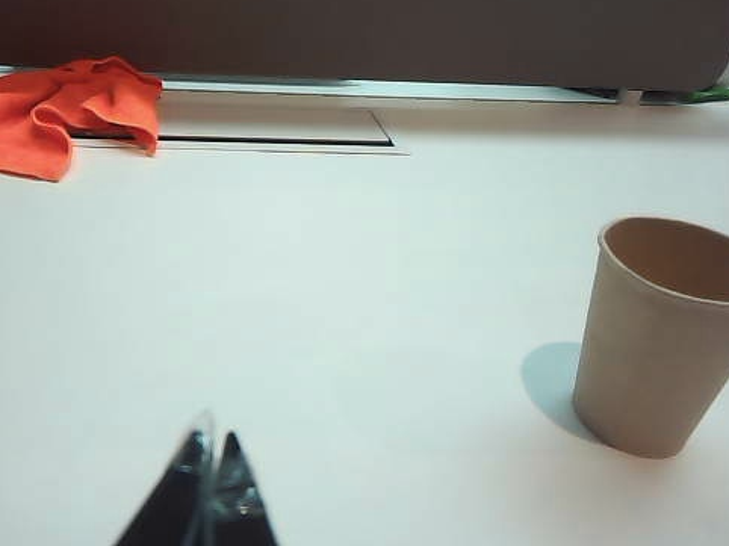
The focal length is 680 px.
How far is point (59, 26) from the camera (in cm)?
66.3
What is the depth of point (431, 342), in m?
0.380
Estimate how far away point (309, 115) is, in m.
0.684
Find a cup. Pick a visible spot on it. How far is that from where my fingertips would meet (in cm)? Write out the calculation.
Where the fingertips would meet: pixel (210, 460), depth ≈ 9.5 cm
Cup: pixel (666, 333), depth ≈ 28.4 cm
Forward = object depth - fingertip depth = 28.4 - 9.5 = 18.9 cm
Right of the fingertips ≈ 16.9 cm
Down from the fingertips ≈ 2.3 cm
Total distance = sqrt(forward^2 + right^2 + down^2) = sqrt(18.9^2 + 16.9^2 + 2.3^2) = 25.5 cm
